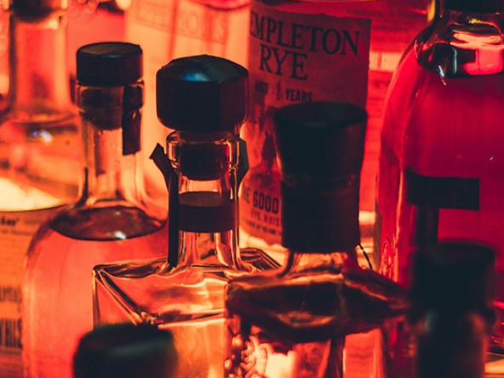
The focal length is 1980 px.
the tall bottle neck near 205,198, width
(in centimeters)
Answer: 3.1
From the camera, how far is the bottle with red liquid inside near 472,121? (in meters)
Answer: 0.931
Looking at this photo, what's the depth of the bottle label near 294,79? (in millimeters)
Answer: 999
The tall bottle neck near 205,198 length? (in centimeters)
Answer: 5.9
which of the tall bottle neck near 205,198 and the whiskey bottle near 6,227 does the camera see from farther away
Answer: whiskey bottle
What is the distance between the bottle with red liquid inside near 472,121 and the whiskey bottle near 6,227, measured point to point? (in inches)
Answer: 11.9
